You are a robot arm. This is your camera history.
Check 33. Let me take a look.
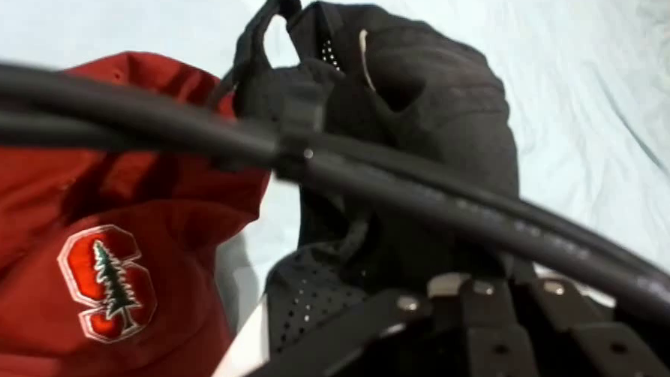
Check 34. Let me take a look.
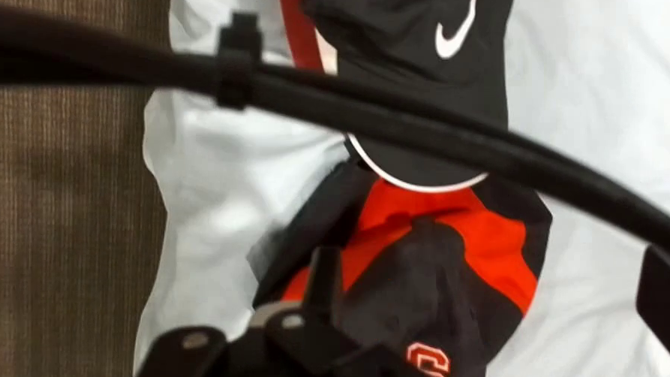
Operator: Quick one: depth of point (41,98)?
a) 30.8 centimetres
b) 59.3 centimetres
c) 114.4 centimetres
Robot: c) 114.4 centimetres
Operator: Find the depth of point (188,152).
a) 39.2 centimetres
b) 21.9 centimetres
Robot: a) 39.2 centimetres
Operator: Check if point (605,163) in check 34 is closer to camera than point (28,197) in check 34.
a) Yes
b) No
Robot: a) Yes
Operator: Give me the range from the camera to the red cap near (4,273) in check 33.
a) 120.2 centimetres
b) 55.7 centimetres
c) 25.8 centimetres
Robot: c) 25.8 centimetres
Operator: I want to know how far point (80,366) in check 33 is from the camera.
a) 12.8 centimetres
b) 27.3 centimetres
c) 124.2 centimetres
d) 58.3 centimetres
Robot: b) 27.3 centimetres
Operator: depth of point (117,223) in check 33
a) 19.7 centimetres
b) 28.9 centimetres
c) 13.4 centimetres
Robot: b) 28.9 centimetres
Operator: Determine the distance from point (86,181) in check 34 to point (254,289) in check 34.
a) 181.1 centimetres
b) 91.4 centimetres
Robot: b) 91.4 centimetres
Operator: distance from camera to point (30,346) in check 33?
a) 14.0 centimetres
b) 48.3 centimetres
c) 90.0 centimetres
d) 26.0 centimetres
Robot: d) 26.0 centimetres
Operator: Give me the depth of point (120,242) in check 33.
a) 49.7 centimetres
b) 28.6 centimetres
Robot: b) 28.6 centimetres
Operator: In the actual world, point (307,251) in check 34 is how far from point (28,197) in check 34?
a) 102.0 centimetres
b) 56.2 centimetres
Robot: a) 102.0 centimetres
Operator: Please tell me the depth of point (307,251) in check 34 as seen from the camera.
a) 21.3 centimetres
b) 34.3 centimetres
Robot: b) 34.3 centimetres
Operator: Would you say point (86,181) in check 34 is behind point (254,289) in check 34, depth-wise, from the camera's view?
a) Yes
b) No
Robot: a) Yes
